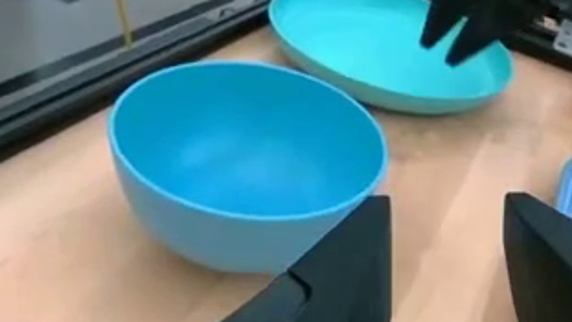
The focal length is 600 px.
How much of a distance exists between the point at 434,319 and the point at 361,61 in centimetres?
32.0

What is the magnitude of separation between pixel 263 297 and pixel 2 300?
287 mm

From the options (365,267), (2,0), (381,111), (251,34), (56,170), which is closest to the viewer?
(365,267)

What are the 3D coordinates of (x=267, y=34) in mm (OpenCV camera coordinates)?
(-17, -130, 613)

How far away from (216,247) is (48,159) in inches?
6.58

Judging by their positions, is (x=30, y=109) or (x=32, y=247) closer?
(x=32, y=247)

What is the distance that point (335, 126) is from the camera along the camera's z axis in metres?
0.386

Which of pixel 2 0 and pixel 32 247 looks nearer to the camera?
pixel 32 247

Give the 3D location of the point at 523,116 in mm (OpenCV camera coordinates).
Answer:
(234, -43, 559)

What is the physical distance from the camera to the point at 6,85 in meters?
1.983

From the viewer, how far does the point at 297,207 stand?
389 millimetres

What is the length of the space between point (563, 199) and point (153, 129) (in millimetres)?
288

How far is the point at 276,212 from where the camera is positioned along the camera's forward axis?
391 mm

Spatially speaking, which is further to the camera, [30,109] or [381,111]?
[381,111]

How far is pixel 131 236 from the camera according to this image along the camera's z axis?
1.205ft

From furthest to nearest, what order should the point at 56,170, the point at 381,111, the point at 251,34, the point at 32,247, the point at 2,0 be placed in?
the point at 2,0 → the point at 251,34 → the point at 381,111 → the point at 56,170 → the point at 32,247

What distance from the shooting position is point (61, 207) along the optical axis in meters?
0.379

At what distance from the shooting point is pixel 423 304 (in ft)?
1.160

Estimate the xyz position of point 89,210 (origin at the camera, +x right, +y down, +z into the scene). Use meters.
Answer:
(-0.113, 0.028, 0.379)

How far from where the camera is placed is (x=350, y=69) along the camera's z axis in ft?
1.920

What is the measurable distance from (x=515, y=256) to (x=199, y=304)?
0.855ft

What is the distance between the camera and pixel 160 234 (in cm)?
31.4

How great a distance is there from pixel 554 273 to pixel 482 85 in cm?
52.3
